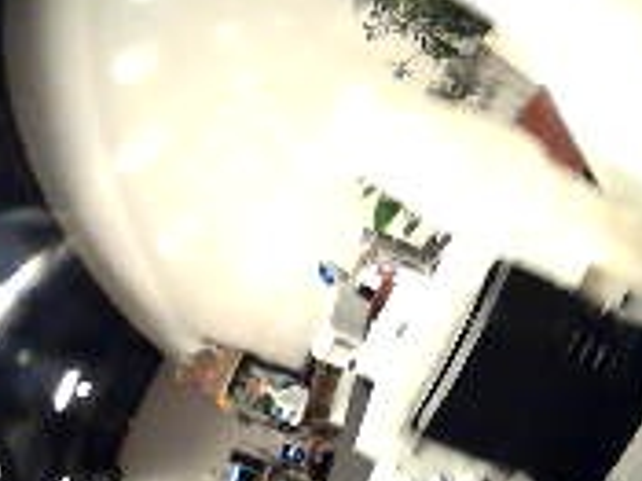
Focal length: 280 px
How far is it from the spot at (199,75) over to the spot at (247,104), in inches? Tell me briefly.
Looks like 7.2 in.
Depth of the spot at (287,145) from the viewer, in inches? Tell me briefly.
31.3 in or so.
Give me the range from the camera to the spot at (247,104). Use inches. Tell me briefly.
I'd estimate 29.3 in.
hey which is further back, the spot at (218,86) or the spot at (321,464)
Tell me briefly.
The spot at (321,464) is further away.
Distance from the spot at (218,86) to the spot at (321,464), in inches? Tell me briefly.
I'd say 167.6 in.
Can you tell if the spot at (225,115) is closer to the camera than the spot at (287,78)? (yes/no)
No.
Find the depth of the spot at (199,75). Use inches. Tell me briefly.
Its depth is about 28.6 in.
